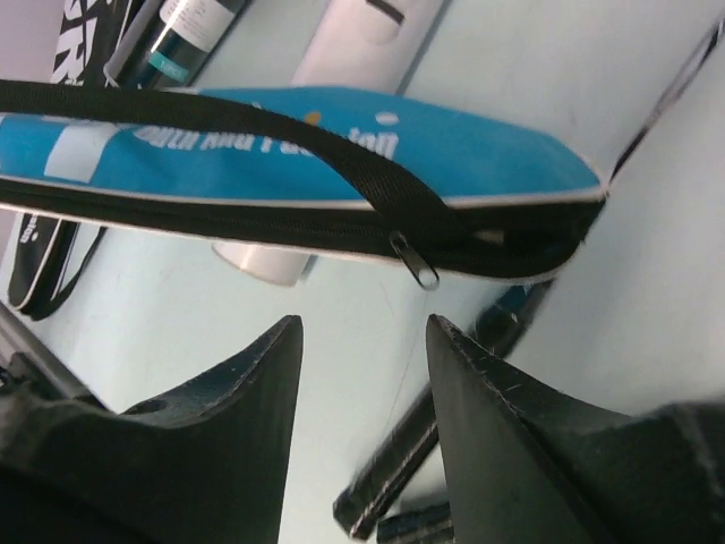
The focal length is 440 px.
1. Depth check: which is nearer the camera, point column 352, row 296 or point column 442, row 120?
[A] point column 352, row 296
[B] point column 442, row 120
B
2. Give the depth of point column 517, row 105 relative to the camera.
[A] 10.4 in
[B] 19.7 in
A
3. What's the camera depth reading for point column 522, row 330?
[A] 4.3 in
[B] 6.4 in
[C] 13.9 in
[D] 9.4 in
D
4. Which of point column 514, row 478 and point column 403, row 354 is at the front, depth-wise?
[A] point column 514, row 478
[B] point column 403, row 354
A
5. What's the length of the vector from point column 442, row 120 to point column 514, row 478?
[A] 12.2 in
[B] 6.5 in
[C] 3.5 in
B
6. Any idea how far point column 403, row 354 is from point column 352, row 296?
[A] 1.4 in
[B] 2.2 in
B
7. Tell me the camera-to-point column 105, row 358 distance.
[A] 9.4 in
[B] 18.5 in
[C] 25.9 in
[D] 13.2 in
B
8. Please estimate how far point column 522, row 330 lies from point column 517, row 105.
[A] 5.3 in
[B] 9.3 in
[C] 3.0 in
A
